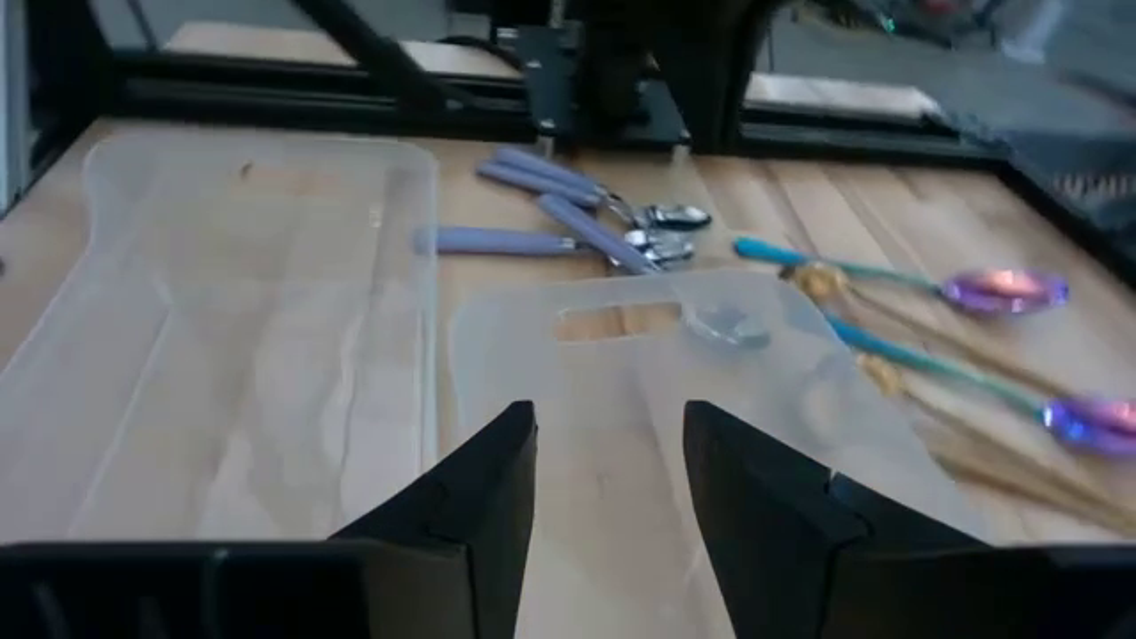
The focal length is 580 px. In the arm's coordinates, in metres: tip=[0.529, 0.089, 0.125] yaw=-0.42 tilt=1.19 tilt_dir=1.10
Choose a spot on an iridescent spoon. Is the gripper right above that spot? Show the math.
Iridescent spoon: pixel (996, 291)
Spot straight below the gripper: below the image
Error right in the image ≈ 0.287 m
Error up in the image ≈ 0.221 m
Image right, in the arm's axes = (cos(yaw), sin(yaw)) = (cos(-0.42), sin(-0.42)) = (0.913, -0.408)
Image up, in the arm's axes = (-sin(yaw), cos(yaw)) = (0.408, 0.913)
Move = error right · image right + error up · image up = 0.287 · (0.913, -0.408) + 0.221 · (0.408, 0.913) = (0.352, 0.085) m
Goal = tip + move = (0.529, 0.089) + (0.352, 0.085) = (0.881, 0.174) m
Length of the move = √(0.352² + 0.085²) = 0.362 m
Lined up (within 0.02 m)? 0.362 ≥ 0.02, so no
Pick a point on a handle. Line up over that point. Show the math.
Handle: pixel (558, 206)
Spot straight below the gripper: below the image
Error right in the image ≈ -0.002 m
Error up in the image ≈ 0.266 m
Image right, in the arm's axes = (cos(yaw), sin(yaw)) = (cos(-0.42), sin(-0.42)) = (0.913, -0.408)
Image up, in the arm's axes = (-sin(yaw), cos(yaw)) = (0.408, 0.913)
Move = error right · image right + error up · image up = -0.002 · (0.913, -0.408) + 0.266 · (0.408, 0.913) = (0.107, 0.244) m
Goal = tip + move = (0.529, 0.089) + (0.107, 0.244) = (0.636, 0.333) m
Length of the move = √(0.107² + 0.244²) = 0.266 m
Lined up to begin with (within 0.02 m)? 0.266 ≥ 0.02, so no
